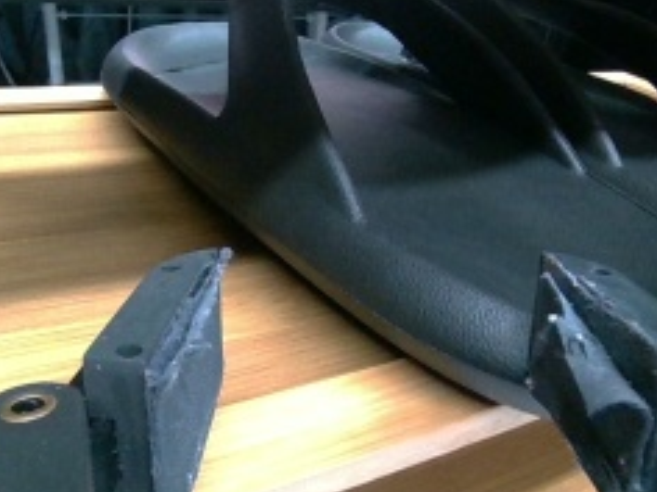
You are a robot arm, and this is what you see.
**How far does the surface at <118, 207> lie from the point of view of this shot?
A) 12 centimetres
B) 19 centimetres
C) 5 centimetres
D) 8 centimetres**
B) 19 centimetres

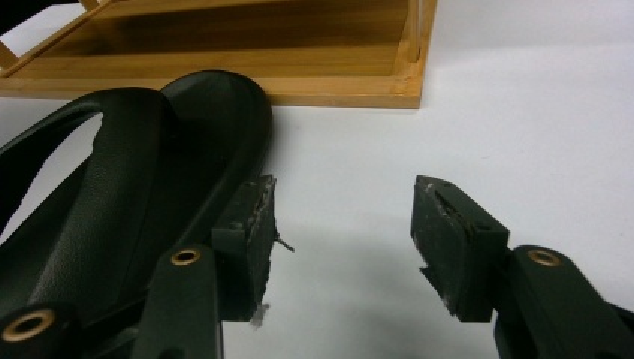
**How far does the surface at <399, 184> lie from the point of view of this shot?
A) 16 centimetres
B) 25 centimetres
C) 39 centimetres
D) 60 centimetres**
A) 16 centimetres

